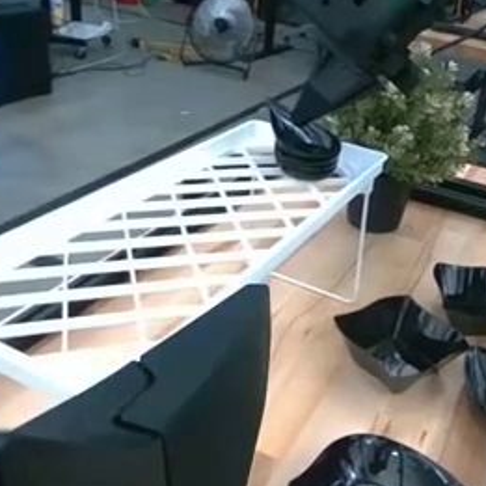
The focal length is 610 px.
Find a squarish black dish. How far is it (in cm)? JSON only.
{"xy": [401, 341], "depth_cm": 50.1}
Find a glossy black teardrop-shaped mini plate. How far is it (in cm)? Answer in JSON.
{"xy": [468, 285], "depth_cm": 56.6}
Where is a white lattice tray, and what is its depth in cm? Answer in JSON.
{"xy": [162, 248], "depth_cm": 36.5}
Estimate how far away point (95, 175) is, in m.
2.639
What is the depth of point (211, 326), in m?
0.085
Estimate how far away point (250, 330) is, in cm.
8.7
